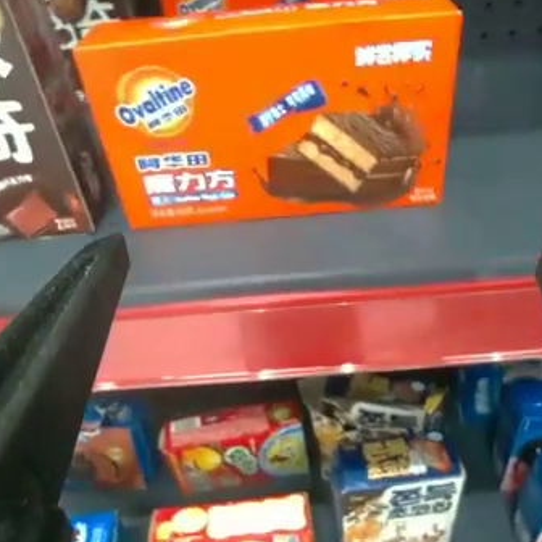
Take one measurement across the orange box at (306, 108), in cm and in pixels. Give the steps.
Physical span ≈ 17.3 cm
Edge pixels: (98, 127), (452, 96)
Span in pixels = √((452 − 98)² + (127 − 96)²) = 355 px
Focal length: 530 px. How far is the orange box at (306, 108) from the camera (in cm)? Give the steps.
Depth = focal length × physical span ÷ span in pixels = 530 × 17.3 ÷ 355 = 25.8 cm
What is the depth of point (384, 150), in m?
0.267
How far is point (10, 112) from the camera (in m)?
0.250
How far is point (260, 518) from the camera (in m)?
0.508
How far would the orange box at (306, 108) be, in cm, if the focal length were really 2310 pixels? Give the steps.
Depth = focal length × physical span ÷ span in pixels = 2310 × 17.3 ÷ 355 = 112.6 cm
